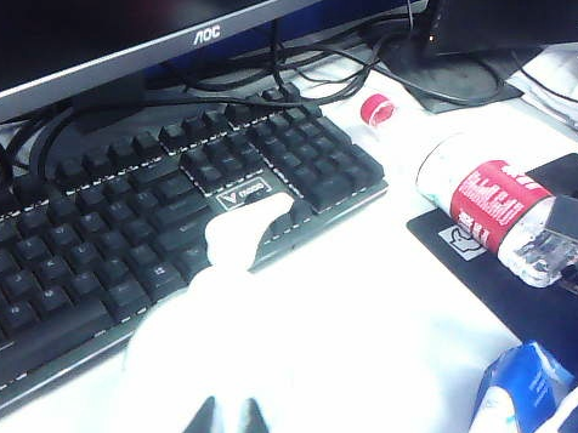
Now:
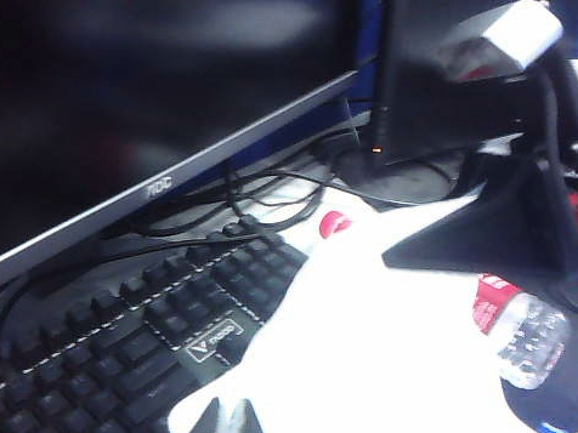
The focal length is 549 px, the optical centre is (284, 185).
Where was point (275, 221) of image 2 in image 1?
[315, 96]
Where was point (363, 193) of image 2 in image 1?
[408, 81]
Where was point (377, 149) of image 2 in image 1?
[430, 37]
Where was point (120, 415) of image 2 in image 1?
[153, 242]
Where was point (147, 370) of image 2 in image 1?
[180, 208]
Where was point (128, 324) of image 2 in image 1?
[165, 166]
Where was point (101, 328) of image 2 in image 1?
[140, 166]
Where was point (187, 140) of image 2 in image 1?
out of view
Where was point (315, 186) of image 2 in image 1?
[359, 67]
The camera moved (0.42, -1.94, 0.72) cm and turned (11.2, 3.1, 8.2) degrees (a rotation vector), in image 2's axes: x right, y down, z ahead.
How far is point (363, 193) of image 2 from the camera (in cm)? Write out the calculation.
Same point in image 1: (408, 81)
Lens distortion: small
Corrected for the turn = (408, 81) rotated by (-11.2, -3.1, -8.2) degrees = (367, 176)
Disparity in y = 176 - 193 = -17 px
Pixels from centre = 176 - 185 = -9 px
Depth = (focal length * move down - pixels from centre * move ahead) / disparity = (549 * (-1.94) - (-9) * 0.72) / (-17) = (-1065.06 - (-6.48)) / (-17) = -1058.58 / (-17) = 62.3 cm
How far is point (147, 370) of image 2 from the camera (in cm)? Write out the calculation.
Same point in image 1: (180, 208)
Lens distortion: small
Corrected for the turn = (180, 208) rotated by (-11.2, -3.1, -8.2) degrees = (158, 336)
Disparity in y = 336 - 370 = -34 px
Pixels from centre = 336 - 185 = 151 px
Depth = (focal length * move down - pixels from centre * move ahead) / disparity = (549 * (-1.94) - 151 * 0.72) / (-34) = (-1065.06 - 108.72) / (-34) = -1173.78 / (-34) = 34.5 cm
